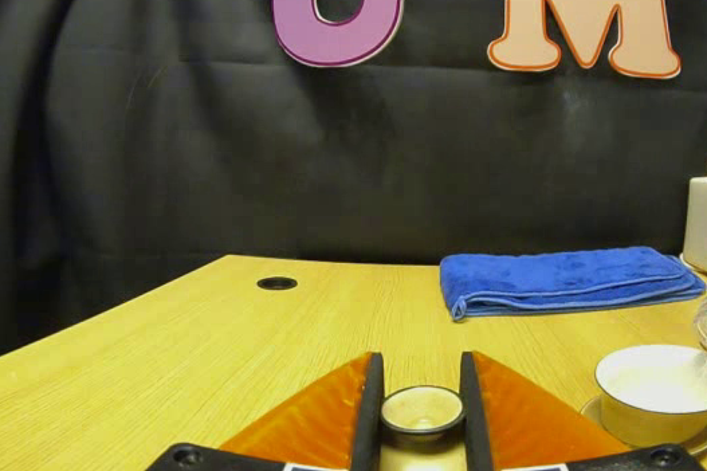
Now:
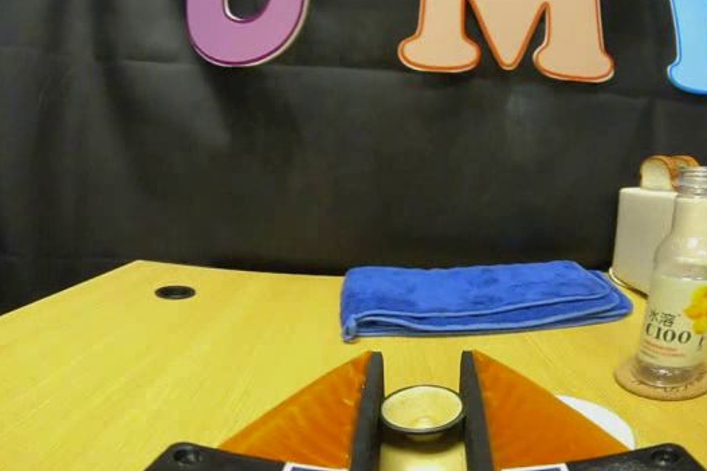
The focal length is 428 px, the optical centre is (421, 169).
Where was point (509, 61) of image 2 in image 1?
[587, 60]
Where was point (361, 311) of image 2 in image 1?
[468, 293]
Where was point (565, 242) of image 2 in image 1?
[642, 228]
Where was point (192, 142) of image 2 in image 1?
[286, 140]
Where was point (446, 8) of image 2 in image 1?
[528, 11]
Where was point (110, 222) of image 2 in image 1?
[202, 217]
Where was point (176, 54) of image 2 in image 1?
[265, 55]
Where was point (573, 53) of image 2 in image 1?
[644, 51]
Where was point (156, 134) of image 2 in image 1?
[249, 133]
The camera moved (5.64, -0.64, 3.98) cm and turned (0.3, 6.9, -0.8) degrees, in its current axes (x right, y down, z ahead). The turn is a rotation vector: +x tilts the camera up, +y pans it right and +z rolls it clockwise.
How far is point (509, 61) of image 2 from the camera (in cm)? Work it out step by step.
Same point in image 1: (587, 60)
Lens distortion: too large to triangulate
Depth ≈ 60.8 cm
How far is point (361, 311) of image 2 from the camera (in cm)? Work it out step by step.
Same point in image 1: (468, 293)
Lens distortion: too large to triangulate
Depth ≈ 41.5 cm
